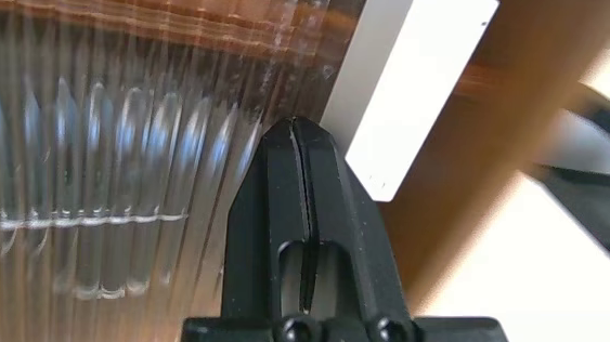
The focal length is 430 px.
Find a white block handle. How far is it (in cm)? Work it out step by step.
Location: (410, 76)
Edge pixels: (347, 52), (444, 104)
Size in the image = sqrt((444 - 347)**2 + (104 - 52)**2) = 110 px
True size ~ 2.3 cm
Depth = focal length * true size / size in the image = 430 * 2.3 / 110 = 9.0 cm
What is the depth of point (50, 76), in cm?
10.0
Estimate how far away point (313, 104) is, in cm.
11.4
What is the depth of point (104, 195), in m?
0.12
